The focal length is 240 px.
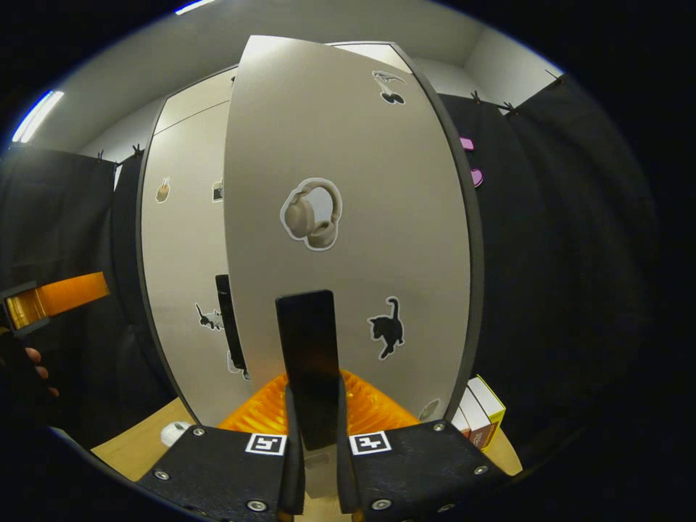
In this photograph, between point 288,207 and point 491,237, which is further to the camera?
point 491,237

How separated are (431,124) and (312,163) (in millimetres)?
109

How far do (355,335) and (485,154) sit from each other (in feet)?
2.997

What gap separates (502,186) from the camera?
66.6 cm

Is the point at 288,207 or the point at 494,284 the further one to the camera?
the point at 494,284

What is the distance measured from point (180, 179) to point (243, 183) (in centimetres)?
7.1

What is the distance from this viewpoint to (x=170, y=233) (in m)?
0.128

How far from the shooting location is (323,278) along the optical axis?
4.81 inches

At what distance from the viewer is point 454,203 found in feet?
0.485

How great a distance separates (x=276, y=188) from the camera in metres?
0.115

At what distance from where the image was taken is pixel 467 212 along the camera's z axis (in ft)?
0.495

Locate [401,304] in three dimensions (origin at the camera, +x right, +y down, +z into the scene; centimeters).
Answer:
(3.3, 3.0, 13.8)

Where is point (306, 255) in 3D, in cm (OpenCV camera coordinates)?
(-2.2, -0.3, 12.0)

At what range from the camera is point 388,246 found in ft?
0.440

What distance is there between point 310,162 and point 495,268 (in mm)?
746

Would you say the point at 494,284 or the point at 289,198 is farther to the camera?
the point at 494,284

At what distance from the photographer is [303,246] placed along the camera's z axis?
0.391 ft
